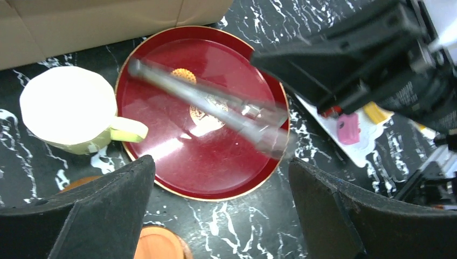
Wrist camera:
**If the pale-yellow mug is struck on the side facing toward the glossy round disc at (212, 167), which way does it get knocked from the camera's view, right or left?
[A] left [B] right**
[A] left

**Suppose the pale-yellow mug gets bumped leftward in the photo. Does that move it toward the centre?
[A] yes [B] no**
[B] no

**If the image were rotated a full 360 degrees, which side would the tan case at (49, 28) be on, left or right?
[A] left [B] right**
[A] left

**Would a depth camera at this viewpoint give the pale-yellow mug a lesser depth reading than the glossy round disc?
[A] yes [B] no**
[A] yes

